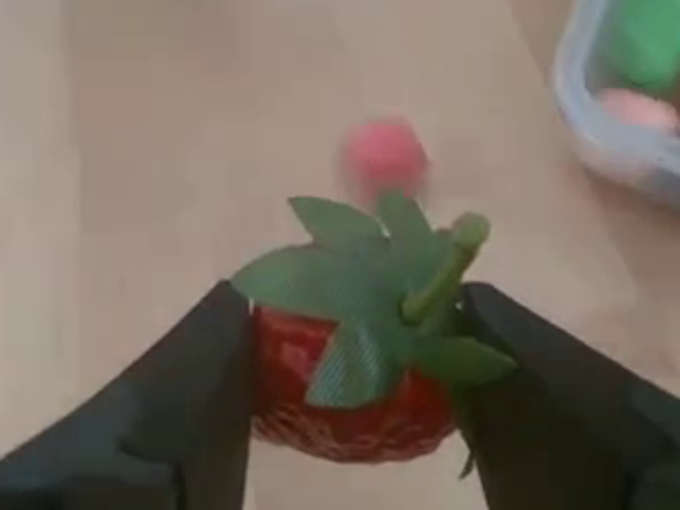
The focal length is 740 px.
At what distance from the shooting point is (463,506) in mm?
237

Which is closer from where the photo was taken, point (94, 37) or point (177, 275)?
point (177, 275)

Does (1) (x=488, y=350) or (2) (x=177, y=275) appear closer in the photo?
(1) (x=488, y=350)

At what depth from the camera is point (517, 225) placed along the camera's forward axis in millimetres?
271

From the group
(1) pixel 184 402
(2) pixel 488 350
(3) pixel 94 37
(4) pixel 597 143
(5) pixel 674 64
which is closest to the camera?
(1) pixel 184 402

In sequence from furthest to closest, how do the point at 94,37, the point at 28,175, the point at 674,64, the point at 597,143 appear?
the point at 94,37 > the point at 28,175 > the point at 674,64 > the point at 597,143

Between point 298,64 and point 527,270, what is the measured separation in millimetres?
123

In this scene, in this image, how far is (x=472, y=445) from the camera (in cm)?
10.1

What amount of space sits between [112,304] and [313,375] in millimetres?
188

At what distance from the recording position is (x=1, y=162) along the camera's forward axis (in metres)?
0.29

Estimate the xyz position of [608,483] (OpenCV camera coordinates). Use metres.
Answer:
(0.024, 0.020, 0.068)

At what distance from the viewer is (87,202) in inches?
11.02

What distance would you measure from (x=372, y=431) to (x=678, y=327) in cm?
19.3

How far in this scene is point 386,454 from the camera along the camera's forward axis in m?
0.10

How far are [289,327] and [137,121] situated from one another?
0.22 m

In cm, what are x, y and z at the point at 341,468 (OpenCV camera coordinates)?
(0.0, 6.8, 24.2)

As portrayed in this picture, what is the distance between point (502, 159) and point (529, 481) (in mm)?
210

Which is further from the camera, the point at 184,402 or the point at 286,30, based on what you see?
the point at 286,30

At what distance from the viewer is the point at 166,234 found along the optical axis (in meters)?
0.27

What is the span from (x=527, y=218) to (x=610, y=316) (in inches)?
1.73

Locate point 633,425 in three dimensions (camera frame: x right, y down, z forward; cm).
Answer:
(2.6, 1.5, 6.7)

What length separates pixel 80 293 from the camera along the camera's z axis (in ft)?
0.87

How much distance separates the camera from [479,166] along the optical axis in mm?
280
